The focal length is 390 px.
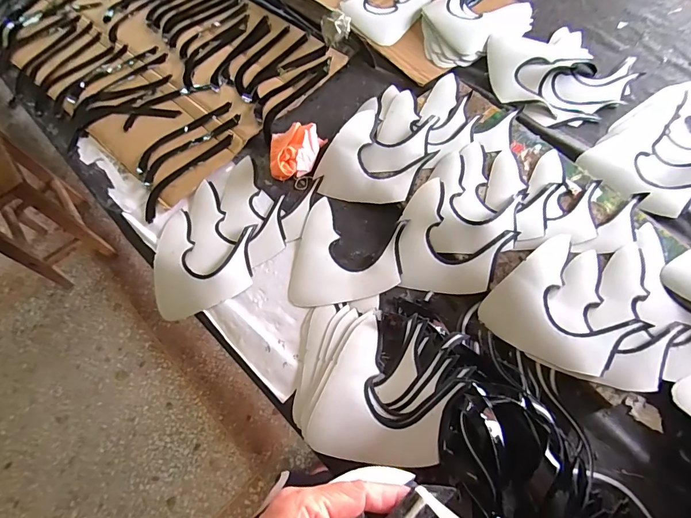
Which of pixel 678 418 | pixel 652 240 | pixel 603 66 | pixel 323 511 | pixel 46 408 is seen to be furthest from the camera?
pixel 46 408

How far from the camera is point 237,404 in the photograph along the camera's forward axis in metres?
1.34

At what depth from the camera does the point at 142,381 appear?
1.40 meters

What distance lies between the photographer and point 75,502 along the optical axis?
4.078 feet

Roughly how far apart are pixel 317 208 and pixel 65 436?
4.310ft

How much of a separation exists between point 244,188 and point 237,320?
10.06 inches

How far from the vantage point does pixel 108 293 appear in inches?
61.71

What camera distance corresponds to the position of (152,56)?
0.88 meters

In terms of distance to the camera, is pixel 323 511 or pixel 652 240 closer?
pixel 323 511

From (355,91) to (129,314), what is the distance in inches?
48.90

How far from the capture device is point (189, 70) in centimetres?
85.4

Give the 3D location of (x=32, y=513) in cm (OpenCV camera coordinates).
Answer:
(-99.8, 81.1, 124.2)

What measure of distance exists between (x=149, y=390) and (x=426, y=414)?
1.22 meters

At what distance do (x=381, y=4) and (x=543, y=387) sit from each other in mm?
898

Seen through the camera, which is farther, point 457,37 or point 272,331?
point 457,37

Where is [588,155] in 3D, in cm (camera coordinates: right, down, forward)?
(44.4, -19.0, 71.2)

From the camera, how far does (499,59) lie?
2.669 feet

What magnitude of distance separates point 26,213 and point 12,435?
0.88 metres

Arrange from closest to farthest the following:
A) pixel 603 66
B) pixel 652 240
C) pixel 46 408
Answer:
pixel 652 240 → pixel 603 66 → pixel 46 408

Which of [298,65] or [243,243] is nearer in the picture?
[243,243]

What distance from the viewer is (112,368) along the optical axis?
143.3cm

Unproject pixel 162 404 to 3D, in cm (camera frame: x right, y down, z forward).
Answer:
(-64.4, 51.4, 137.4)

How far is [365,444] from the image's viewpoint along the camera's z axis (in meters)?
0.53
